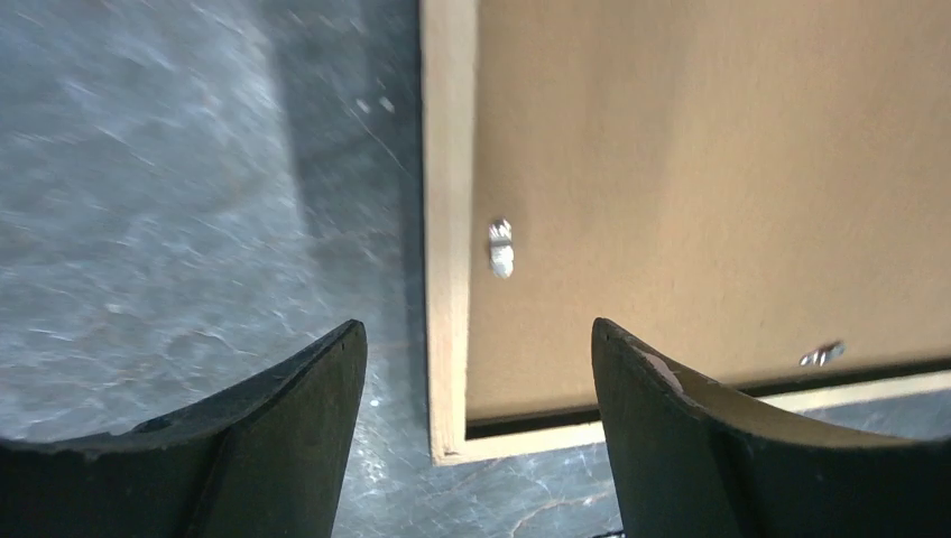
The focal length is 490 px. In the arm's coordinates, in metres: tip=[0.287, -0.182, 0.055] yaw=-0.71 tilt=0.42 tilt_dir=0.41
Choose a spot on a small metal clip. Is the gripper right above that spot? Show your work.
Small metal clip: pixel (500, 230)
Where the gripper would land: (458, 273)
Error right in the image ≈ 0.018 m
Error up in the image ≈ 0.013 m
Image right, in the arm's axes = (cos(yaw), sin(yaw)) = (cos(-0.71), sin(-0.71)) = (0.758, -0.652)
Image up, in the arm's axes = (-sin(yaw), cos(yaw)) = (0.652, 0.758)
Move = error right × image right + error up × image up = 0.018 × (0.758, -0.652) + 0.013 × (0.652, 0.758) = (0.022, -0.002) m
Goal = tip + move = (0.287, -0.182) + (0.022, -0.002) = (0.309, -0.184) m
Distance to move = √(0.022² + (-0.002)²) = 0.022 m
Lined up (within 0.02 m)? 0.022 ≥ 0.02, so no
